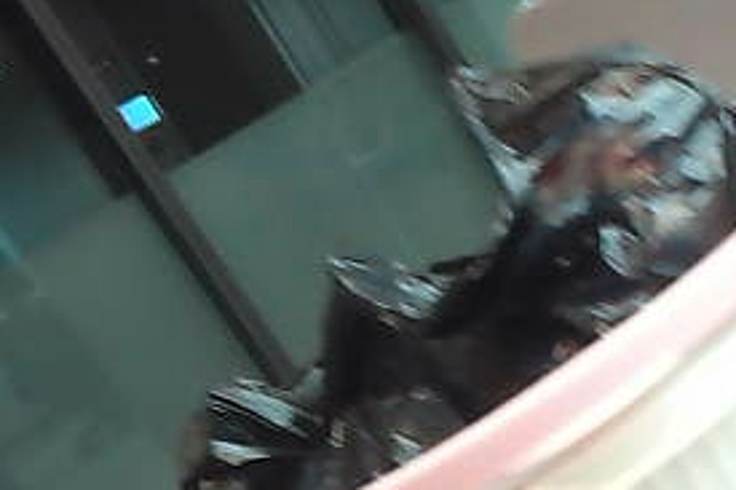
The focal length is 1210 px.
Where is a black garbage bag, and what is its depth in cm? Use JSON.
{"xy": [533, 250], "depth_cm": 34.3}
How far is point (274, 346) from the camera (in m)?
3.29
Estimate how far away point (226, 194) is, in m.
3.31
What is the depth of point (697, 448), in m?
0.32
